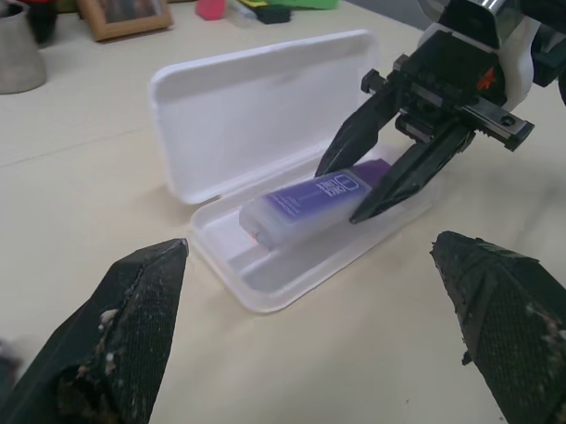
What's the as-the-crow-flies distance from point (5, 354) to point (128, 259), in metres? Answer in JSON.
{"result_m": 0.15}

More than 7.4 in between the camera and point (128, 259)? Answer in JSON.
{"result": false}

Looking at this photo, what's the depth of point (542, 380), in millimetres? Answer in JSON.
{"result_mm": 61}

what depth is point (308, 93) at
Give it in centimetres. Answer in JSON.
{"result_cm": 28}

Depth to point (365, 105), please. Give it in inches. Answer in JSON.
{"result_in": 9}

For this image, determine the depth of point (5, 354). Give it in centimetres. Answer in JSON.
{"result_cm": 17}

